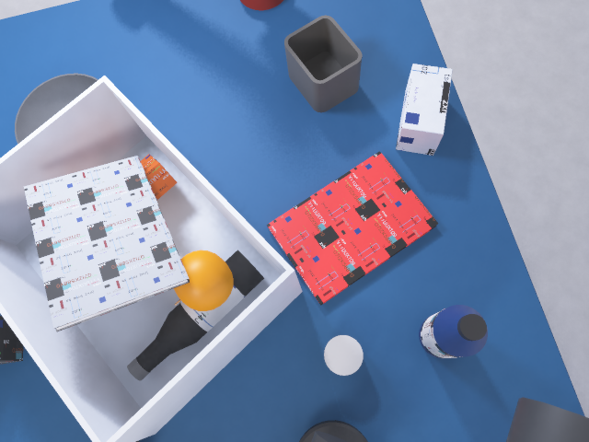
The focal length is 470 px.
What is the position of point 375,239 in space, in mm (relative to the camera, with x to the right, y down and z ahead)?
(127, 30, 737)

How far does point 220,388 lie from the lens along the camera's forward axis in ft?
2.30

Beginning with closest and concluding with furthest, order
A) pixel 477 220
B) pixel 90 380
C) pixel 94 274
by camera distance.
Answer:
pixel 94 274, pixel 90 380, pixel 477 220

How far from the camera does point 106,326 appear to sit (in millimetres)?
738

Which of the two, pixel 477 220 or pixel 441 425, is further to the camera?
pixel 477 220

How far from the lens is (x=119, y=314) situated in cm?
74.2

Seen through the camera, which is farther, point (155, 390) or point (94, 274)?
point (155, 390)

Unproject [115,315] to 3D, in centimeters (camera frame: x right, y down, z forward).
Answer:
(-28.3, 14.9, 74.2)

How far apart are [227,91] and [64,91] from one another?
0.30m

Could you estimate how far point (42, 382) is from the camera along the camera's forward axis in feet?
2.37

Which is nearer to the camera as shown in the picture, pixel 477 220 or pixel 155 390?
pixel 155 390

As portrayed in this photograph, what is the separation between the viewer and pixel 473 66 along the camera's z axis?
5.716 ft

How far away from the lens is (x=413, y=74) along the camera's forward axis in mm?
749

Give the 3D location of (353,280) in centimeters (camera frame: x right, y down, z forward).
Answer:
(9.1, 9.1, 72.0)

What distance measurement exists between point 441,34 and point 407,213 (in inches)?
51.86

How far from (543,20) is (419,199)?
1449 millimetres

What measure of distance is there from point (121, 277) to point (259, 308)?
0.18 meters

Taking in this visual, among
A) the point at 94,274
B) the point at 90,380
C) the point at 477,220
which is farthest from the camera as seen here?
the point at 477,220

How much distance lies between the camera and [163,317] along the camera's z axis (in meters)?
0.74

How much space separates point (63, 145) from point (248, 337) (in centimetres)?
40.0

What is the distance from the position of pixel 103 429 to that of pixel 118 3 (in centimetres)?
78.6

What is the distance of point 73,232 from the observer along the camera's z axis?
624 mm

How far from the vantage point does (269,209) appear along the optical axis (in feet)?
2.56
